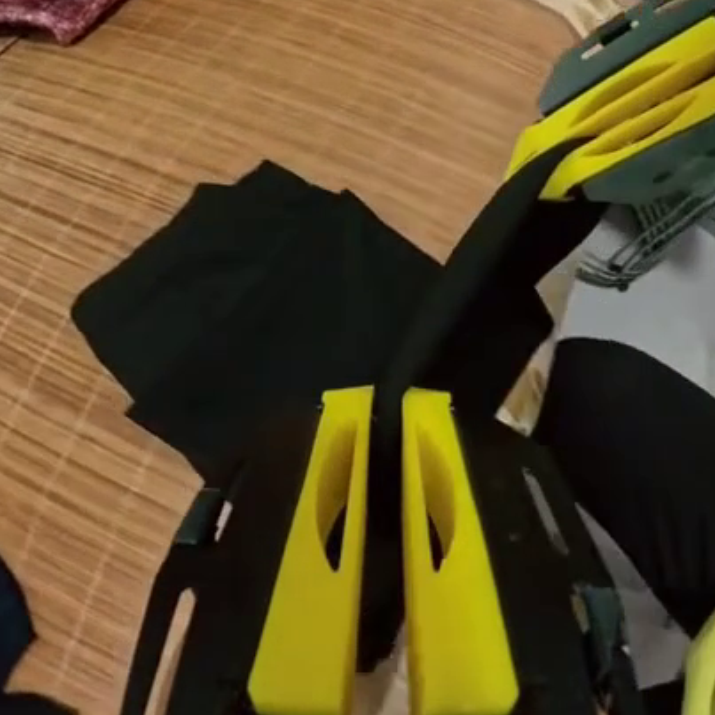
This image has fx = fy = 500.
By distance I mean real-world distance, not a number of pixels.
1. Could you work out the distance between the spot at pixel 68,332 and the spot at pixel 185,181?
22.8 cm
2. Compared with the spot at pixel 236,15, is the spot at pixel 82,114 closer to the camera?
Yes
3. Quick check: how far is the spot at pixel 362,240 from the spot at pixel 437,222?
11.0 cm
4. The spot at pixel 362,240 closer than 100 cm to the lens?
Yes
